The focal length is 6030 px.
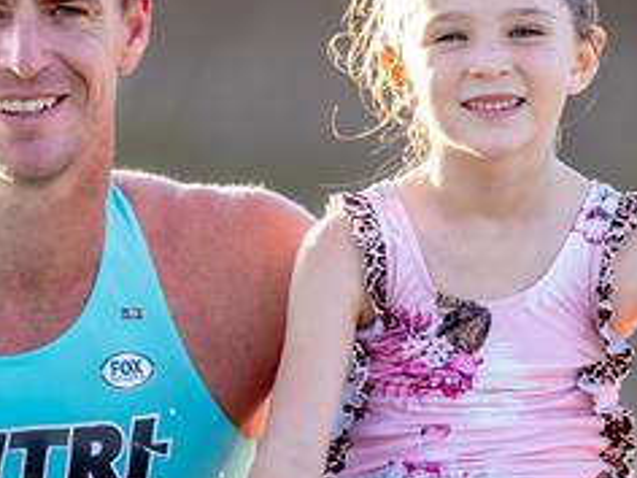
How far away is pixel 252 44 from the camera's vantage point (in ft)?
169

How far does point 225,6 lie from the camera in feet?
169

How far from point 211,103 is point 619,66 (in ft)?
11.2

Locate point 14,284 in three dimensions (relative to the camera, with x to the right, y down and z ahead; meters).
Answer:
(-0.48, 0.07, 9.58)

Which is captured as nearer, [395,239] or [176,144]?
[395,239]

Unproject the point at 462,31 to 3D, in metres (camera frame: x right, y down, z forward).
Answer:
(0.20, -0.29, 8.51)

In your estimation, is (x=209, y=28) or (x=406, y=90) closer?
(x=406, y=90)

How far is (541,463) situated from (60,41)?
1160 mm

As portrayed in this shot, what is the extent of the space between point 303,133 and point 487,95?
4114cm

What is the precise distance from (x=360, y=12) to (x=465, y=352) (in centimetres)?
79

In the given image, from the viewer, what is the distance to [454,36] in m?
8.52

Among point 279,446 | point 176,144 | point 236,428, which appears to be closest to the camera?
point 279,446

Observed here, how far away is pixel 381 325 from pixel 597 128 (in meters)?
41.5

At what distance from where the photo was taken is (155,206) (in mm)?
9866

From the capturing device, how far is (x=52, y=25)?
30.2 feet

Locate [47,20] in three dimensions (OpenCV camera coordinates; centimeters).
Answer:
(-41, -33, 920)

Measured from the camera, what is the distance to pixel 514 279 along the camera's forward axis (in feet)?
28.3

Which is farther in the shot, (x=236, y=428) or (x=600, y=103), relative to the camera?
(x=600, y=103)

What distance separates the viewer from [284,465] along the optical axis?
26.9ft

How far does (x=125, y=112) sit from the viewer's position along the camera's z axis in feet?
163

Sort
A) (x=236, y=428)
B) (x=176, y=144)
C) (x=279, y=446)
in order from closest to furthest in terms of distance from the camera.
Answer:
1. (x=279, y=446)
2. (x=236, y=428)
3. (x=176, y=144)

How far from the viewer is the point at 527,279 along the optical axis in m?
8.61

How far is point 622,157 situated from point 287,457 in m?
40.7
